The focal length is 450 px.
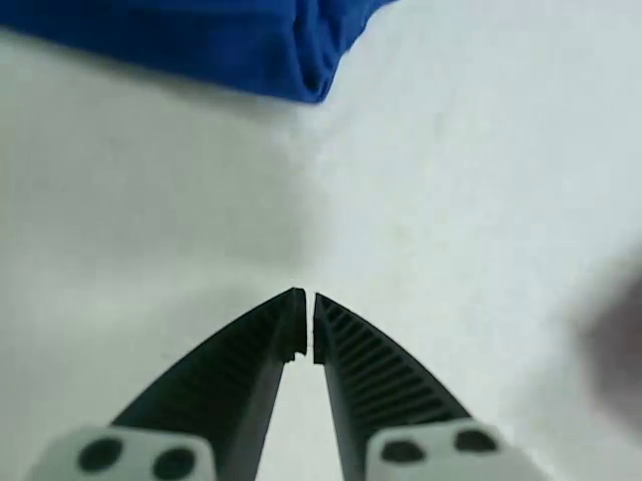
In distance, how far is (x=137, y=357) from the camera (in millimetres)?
143

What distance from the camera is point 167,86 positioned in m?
0.131

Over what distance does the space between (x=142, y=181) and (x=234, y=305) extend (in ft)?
0.151

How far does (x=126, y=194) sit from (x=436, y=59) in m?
0.100

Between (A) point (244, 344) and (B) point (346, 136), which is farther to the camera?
(B) point (346, 136)

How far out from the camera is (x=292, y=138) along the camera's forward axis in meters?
0.135

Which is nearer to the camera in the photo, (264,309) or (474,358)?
(264,309)

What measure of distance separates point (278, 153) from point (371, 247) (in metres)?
0.041

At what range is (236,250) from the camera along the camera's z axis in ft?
0.458

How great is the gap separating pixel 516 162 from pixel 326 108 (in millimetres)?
61

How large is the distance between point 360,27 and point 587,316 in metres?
0.117

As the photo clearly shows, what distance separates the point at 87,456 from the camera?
6.9cm

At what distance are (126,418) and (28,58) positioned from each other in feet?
0.343

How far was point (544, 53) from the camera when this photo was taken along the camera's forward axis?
0.137 meters

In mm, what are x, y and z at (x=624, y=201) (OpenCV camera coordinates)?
(99, -11, 146)

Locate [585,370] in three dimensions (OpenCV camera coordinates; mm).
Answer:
(91, 46, 154)

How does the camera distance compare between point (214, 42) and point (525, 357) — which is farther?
point (525, 357)

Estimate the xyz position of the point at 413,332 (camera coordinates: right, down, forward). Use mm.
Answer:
(32, 32, 148)

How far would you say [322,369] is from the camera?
0.482 ft

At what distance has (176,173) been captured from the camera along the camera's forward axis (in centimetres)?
13.5

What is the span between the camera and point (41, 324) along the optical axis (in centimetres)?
13.9
